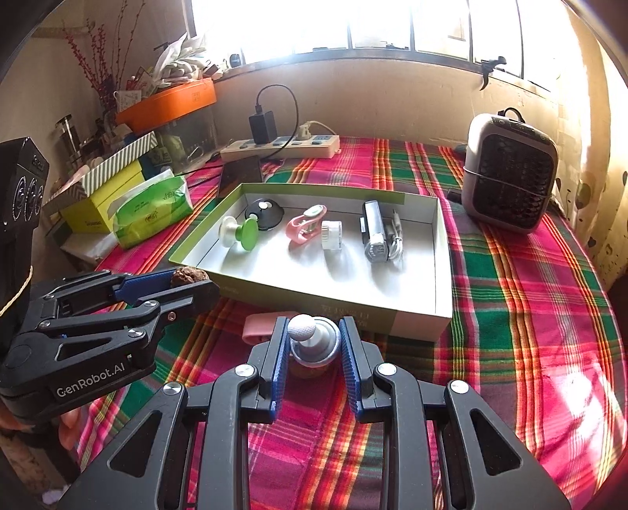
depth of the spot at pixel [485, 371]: 13.0 centimetres.
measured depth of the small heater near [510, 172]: 18.1 centimetres.
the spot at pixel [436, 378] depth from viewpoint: 13.7 centimetres.
